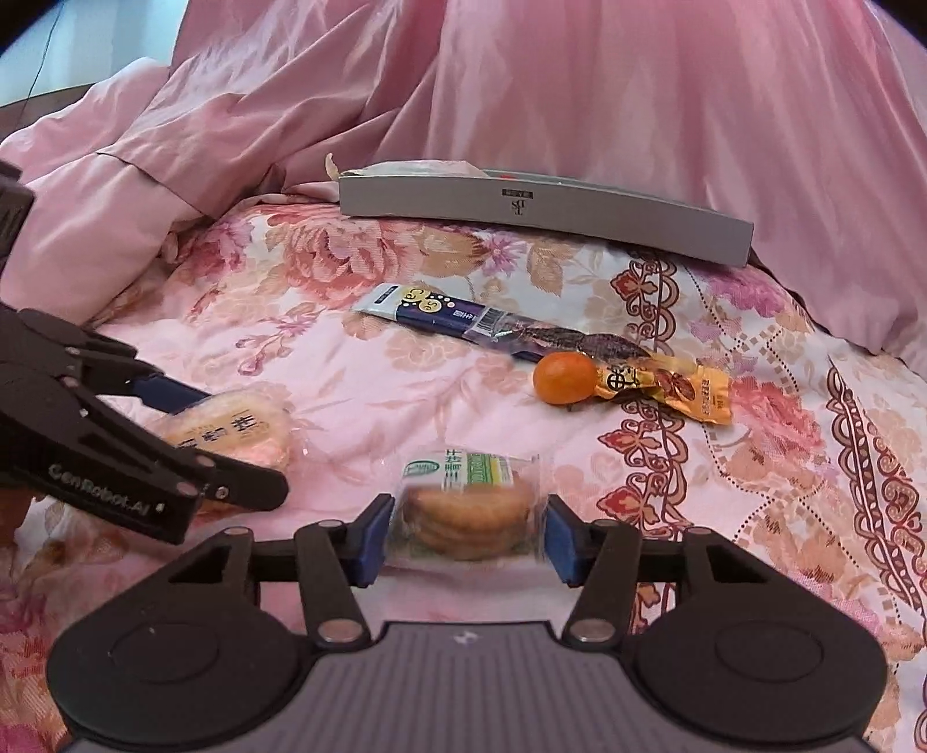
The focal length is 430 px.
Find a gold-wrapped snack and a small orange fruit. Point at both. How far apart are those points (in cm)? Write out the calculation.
Gold-wrapped snack: pixel (671, 384), depth ≈ 24.2 cm
Small orange fruit: pixel (565, 376), depth ≈ 23.2 cm
Gap across the image ≈ 7.1 cm
Depth gap = 24.2 - 23.2 = 1.0 cm
Distance = sqrt(gap across the image^2 + depth gap^2) = sqrt(7.1^2 + 1.0^2) = 7.2 cm
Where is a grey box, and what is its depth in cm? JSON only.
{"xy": [538, 214], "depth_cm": 28.9}
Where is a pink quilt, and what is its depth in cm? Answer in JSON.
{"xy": [637, 87], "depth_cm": 39.9}
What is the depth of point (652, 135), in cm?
42.2
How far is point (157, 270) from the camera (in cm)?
38.0
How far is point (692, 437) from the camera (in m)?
0.212
